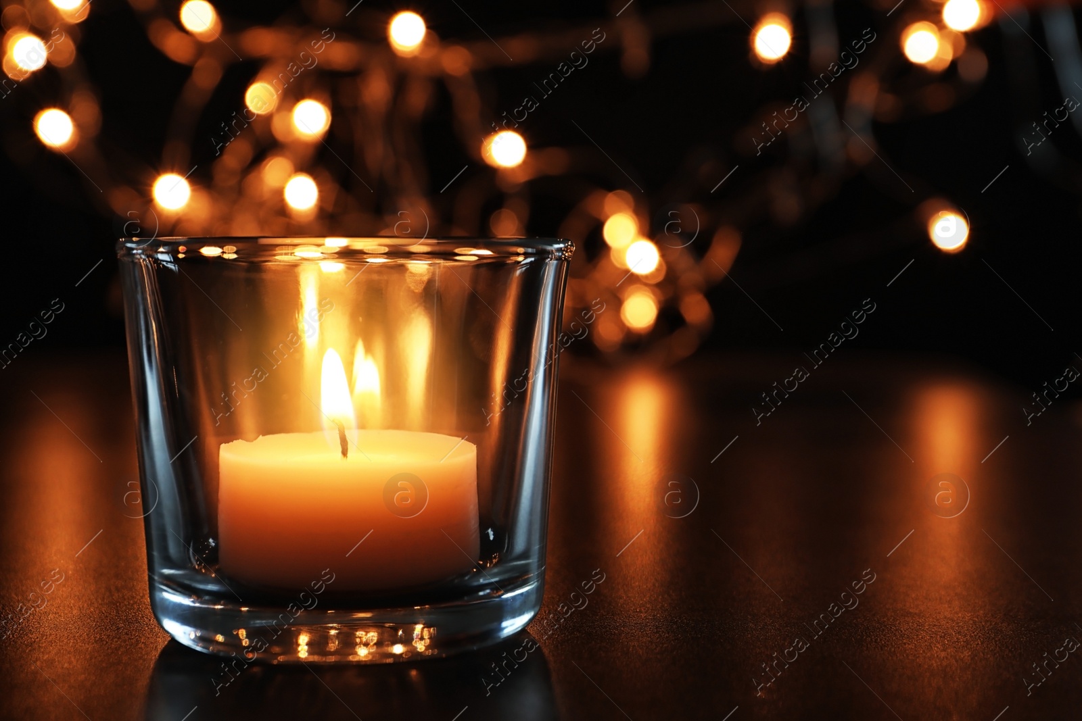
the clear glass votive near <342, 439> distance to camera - 278mm
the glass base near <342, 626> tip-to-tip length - 57mm
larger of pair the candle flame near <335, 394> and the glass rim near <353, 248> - the glass rim
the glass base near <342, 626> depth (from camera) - 267mm
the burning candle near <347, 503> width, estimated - 40mm
